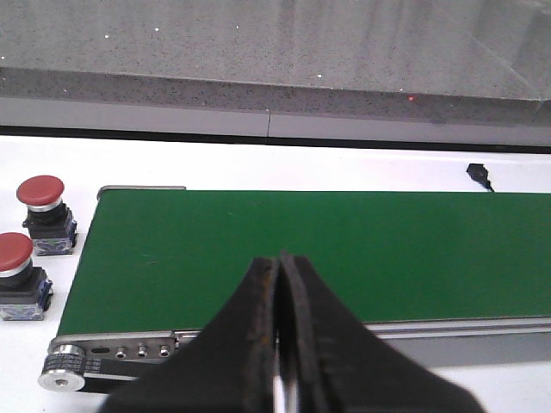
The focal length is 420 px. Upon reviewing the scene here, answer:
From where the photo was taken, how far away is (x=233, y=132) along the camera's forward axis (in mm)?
593

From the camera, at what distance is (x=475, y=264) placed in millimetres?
369

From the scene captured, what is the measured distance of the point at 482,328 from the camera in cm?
32.8

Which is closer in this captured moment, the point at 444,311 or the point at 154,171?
the point at 444,311

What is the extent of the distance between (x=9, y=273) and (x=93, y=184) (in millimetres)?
191

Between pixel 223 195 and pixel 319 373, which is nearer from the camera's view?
pixel 319 373

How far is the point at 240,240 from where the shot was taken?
1.191ft

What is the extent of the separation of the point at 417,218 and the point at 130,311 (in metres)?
0.268

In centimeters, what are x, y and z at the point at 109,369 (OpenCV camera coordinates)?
(-10.7, 11.7, 27.4)

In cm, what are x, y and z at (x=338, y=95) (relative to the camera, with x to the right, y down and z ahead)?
(8.2, -12.0, 55.4)

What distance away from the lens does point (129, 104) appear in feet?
1.790

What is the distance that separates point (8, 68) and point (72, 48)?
3.24 inches

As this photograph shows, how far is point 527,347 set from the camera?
0.388 m

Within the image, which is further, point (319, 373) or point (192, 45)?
point (192, 45)

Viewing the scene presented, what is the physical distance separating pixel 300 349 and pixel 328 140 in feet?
1.816

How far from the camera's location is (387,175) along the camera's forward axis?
0.576 metres

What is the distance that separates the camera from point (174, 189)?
402mm

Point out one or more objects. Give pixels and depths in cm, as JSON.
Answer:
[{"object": "green conveyor belt", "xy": [344, 249], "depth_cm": 36.7}]
